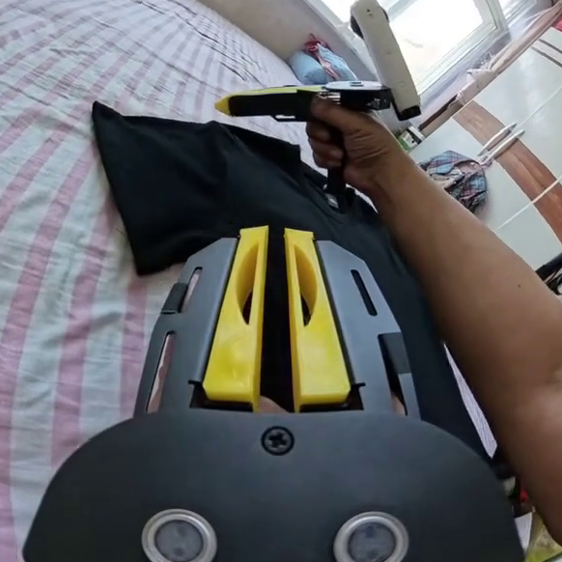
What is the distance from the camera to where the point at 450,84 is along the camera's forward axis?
100.02 inches

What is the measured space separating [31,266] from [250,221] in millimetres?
286

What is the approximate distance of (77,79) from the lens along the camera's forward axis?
274 mm

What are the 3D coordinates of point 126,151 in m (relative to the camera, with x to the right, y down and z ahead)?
(-0.203, -0.162, 0.291)

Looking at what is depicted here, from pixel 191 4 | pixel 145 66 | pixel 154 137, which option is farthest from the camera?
pixel 191 4

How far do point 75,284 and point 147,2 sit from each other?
1.184 meters

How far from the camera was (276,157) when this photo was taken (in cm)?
55.6

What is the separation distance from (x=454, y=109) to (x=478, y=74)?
0.553 metres

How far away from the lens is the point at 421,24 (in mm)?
2034

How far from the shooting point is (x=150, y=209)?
0.278m

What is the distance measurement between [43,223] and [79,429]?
181 millimetres

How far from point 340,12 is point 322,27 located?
47.9cm

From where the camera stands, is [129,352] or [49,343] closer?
[49,343]

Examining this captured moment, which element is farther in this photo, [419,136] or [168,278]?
[419,136]

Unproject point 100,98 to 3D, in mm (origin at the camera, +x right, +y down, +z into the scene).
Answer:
(-283, -271, 300)

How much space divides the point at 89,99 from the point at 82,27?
0.998 feet

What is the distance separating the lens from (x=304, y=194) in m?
0.590

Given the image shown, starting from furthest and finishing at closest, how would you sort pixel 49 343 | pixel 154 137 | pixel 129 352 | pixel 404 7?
pixel 404 7
pixel 154 137
pixel 129 352
pixel 49 343

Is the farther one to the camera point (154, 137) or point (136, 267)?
point (154, 137)

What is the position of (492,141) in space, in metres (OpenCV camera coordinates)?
(2.151, -1.267, 1.987)

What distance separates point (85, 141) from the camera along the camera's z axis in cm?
25.6

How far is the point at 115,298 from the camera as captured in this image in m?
0.222

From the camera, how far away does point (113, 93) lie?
326mm
